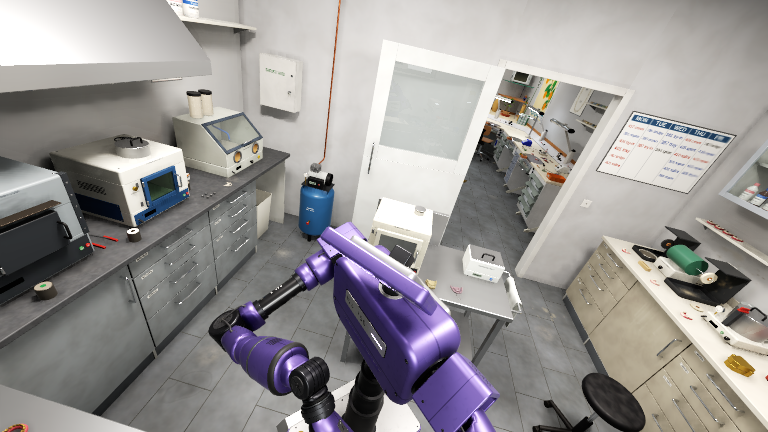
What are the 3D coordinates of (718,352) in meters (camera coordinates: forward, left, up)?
(1.751, -2.029, -0.828)

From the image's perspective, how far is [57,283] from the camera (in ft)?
4.172

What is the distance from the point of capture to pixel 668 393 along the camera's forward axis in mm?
1910

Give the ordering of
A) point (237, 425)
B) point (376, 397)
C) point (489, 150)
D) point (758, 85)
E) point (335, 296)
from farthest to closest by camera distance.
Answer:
point (489, 150) → point (758, 85) → point (237, 425) → point (376, 397) → point (335, 296)

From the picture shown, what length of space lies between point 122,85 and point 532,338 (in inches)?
148.31

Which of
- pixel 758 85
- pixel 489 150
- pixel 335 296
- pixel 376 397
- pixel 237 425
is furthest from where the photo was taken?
pixel 489 150

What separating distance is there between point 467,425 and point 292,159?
3.075 m

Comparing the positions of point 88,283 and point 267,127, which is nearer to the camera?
point 88,283

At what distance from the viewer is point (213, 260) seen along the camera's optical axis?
2.234 metres

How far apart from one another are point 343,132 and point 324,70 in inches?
23.63

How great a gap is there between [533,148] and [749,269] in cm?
399.0

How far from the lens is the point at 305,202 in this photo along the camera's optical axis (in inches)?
118.35

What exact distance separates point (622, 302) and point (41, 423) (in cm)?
345.5

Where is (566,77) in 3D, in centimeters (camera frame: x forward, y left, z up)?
(245.3, -155.0, 117.7)

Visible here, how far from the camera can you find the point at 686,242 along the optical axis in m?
2.524

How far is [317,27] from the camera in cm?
261.1

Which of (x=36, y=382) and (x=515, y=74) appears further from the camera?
(x=515, y=74)

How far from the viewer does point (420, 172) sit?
9.534 feet

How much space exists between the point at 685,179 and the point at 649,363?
1.753 metres

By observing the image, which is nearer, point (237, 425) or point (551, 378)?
point (237, 425)

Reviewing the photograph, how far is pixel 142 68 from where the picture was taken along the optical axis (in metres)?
1.330

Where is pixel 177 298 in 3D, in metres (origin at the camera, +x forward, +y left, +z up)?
(1.946, 1.392, -0.556)

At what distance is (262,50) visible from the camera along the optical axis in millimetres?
2787
